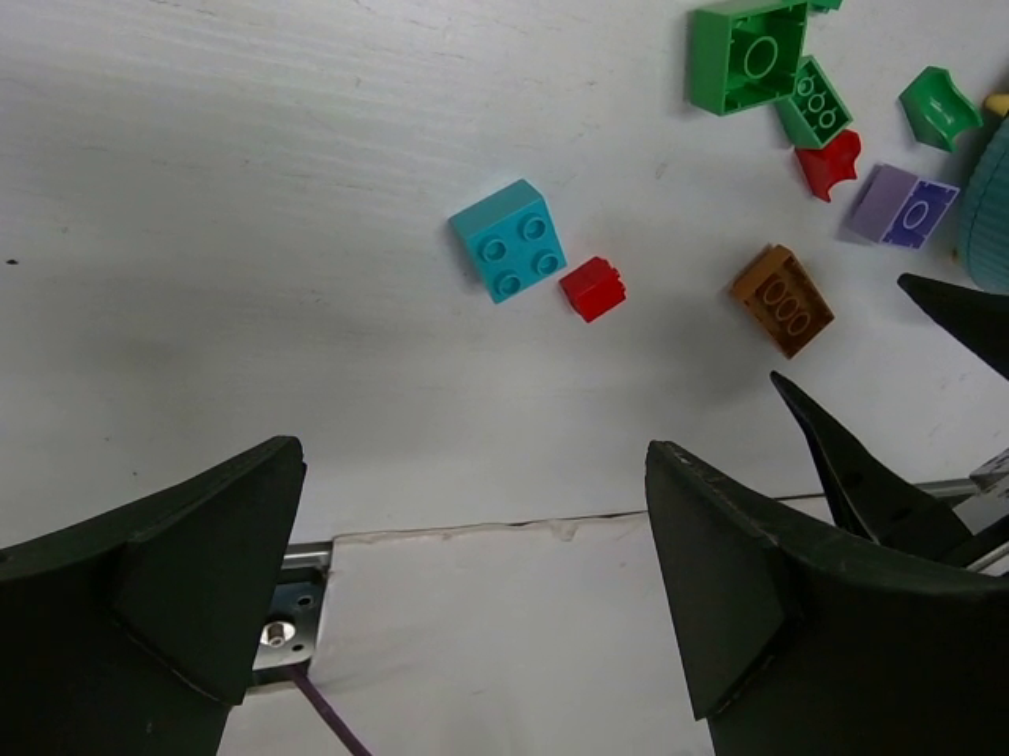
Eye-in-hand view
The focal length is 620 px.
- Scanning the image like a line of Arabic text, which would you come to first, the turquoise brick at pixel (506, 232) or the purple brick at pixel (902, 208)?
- The purple brick
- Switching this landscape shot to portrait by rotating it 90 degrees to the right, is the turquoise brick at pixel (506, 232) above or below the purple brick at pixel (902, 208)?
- Above
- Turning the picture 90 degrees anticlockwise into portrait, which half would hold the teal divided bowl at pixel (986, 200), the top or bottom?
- Top
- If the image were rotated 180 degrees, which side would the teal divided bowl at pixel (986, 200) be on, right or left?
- Left
